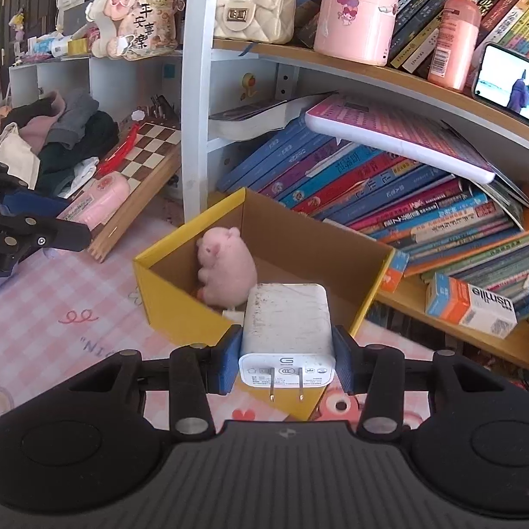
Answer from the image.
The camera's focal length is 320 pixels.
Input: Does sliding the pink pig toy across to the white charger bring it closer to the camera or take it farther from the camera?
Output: closer
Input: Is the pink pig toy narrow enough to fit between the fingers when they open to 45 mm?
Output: no
